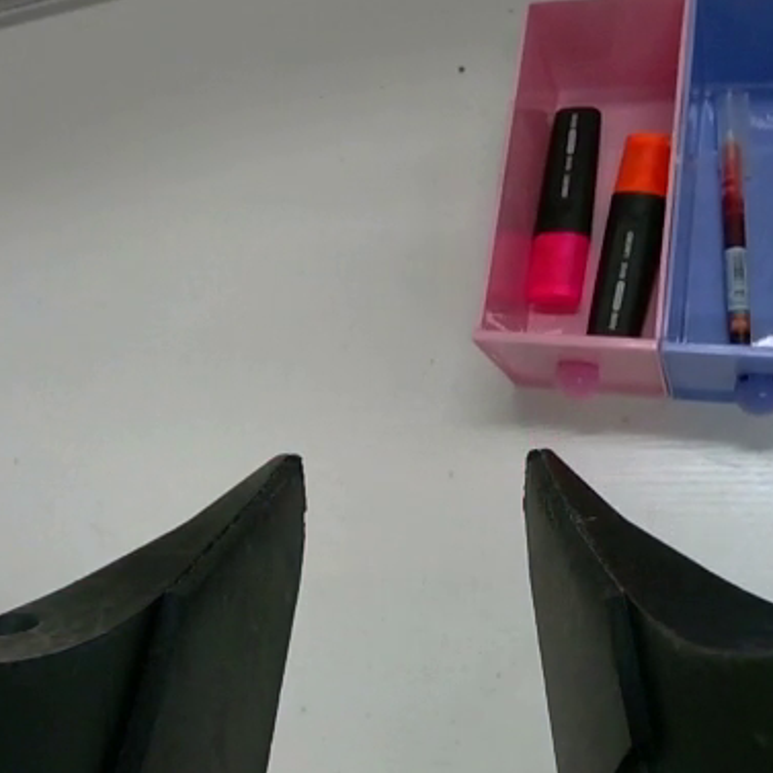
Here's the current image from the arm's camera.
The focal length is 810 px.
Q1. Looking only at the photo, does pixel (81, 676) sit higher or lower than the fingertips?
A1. lower

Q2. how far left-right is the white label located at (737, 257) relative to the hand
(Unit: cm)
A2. 14 to the right

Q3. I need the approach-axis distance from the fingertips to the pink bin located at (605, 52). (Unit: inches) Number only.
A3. 11

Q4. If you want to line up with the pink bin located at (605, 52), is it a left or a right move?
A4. right

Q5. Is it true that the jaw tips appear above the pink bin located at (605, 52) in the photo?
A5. no

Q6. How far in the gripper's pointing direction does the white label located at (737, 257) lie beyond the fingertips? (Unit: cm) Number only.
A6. 19

